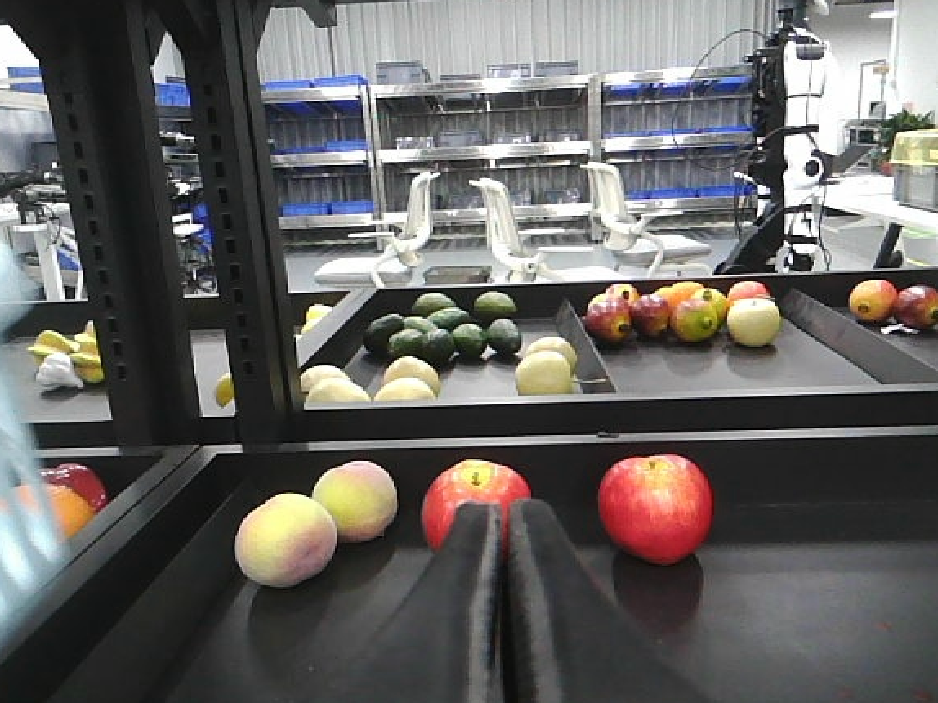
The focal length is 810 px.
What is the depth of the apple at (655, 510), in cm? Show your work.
Actual span ≈ 9.7 cm
Endpoints: (598, 510), (713, 510)
Span in pixels = 713 - 598 = 115 px
Depth = focal length * actual span / span in pixels = 810 * 9.7 / 115 = 68.3 cm
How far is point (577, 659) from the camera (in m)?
0.076
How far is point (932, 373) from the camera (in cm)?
103.5
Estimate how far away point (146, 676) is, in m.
0.578
